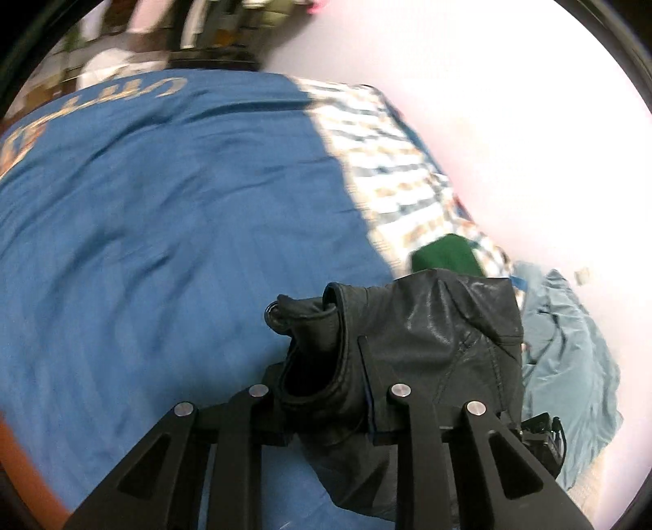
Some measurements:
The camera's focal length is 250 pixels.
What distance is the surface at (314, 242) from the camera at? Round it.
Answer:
39 cm
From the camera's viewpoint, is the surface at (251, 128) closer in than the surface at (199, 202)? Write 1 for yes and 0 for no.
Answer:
0
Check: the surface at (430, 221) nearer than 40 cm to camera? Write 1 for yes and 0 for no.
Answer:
0
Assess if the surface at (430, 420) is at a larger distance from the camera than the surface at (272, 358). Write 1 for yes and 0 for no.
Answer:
0
